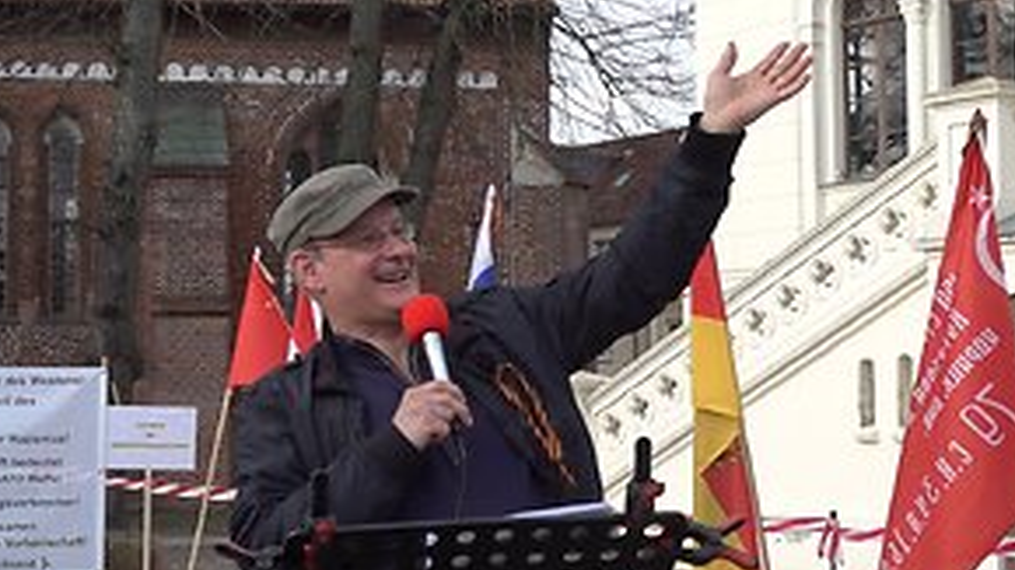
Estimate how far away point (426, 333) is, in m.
3.30
